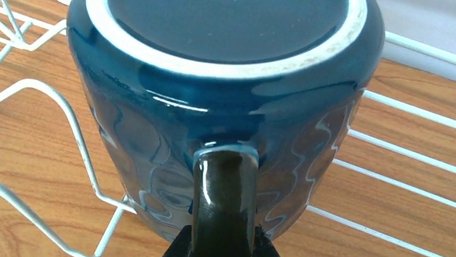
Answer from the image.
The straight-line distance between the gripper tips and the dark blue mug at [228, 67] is 5.5 centimetres.
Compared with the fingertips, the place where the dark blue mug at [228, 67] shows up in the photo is higher.
